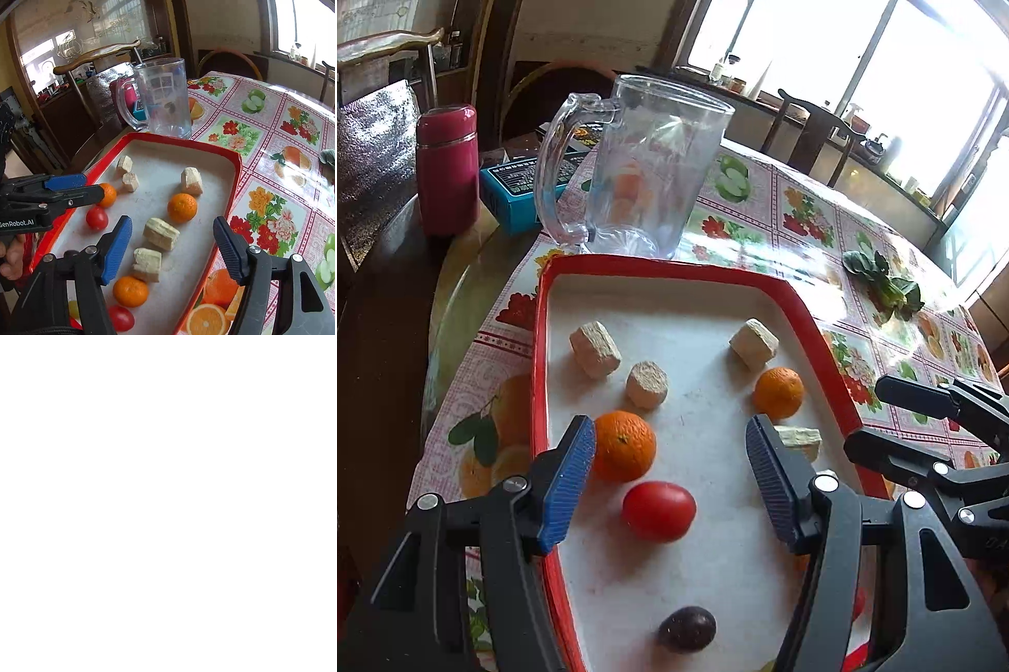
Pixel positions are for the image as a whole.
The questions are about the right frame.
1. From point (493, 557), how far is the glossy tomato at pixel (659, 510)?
92 millimetres.
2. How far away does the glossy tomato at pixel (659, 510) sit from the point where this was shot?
127 millimetres.
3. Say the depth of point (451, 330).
179 millimetres.
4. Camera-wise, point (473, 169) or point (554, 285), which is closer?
Point (554, 285).
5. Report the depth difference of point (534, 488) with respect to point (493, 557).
25 millimetres.
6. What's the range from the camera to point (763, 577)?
137 millimetres.
